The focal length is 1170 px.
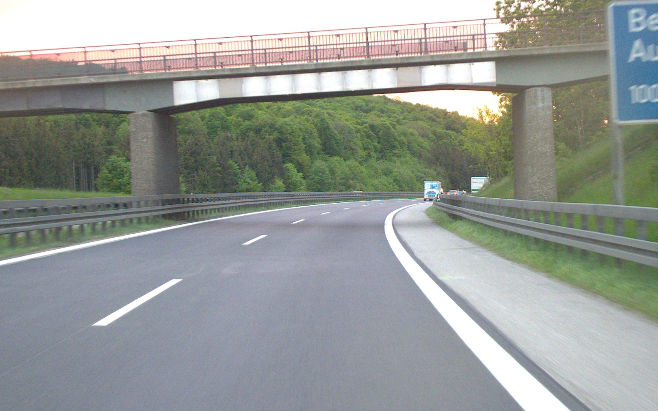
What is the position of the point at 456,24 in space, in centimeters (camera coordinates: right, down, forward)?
(492, -668, 4450)

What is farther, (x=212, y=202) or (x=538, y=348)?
(x=212, y=202)

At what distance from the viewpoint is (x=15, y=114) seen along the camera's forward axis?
166ft

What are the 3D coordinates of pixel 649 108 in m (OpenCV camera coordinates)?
(5.22, -1.50, 19.02)

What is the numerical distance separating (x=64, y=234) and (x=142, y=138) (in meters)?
13.9

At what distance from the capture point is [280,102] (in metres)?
50.5

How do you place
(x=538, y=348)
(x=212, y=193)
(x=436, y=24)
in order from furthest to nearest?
1. (x=212, y=193)
2. (x=436, y=24)
3. (x=538, y=348)

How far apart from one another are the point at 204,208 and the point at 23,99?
9.04m

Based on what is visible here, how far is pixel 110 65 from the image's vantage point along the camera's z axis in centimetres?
4667

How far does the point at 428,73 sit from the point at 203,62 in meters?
8.83

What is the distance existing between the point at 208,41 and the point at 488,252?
2199 centimetres

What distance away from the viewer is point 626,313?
46.5 feet

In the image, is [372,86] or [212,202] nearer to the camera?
[372,86]

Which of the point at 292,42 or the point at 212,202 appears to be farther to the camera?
the point at 212,202

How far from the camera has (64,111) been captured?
2031 inches

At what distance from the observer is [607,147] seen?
61407 mm

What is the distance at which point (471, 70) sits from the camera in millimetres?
44874

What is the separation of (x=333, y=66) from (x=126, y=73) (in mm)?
8346

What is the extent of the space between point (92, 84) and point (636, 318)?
36.0 metres

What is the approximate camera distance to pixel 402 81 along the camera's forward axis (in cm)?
4528

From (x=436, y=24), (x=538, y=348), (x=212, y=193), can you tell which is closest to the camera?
(x=538, y=348)

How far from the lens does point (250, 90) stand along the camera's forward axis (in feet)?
151

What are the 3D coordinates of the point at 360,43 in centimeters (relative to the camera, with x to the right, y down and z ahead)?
(131, -604, 4519)
